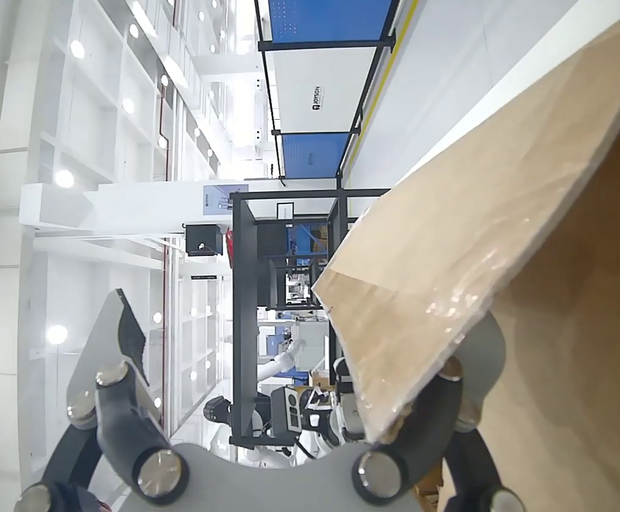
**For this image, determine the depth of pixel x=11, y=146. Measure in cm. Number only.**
322.0

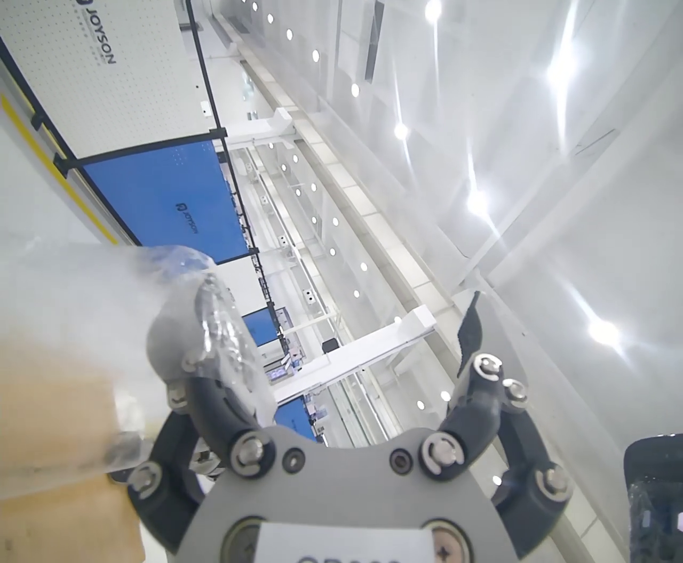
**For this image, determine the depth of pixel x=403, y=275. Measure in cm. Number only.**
684.8

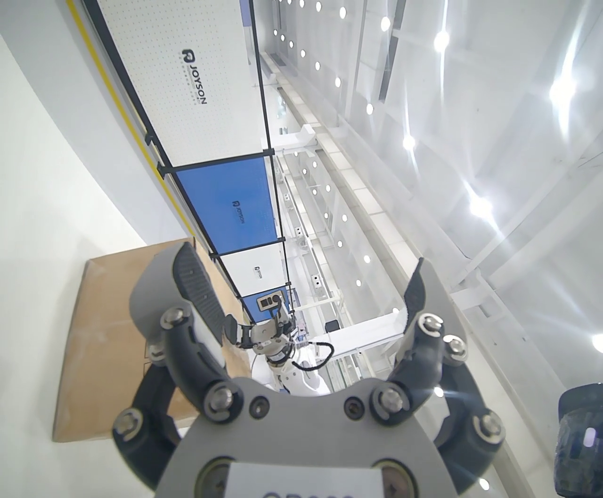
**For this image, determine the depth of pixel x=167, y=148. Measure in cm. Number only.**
212.5

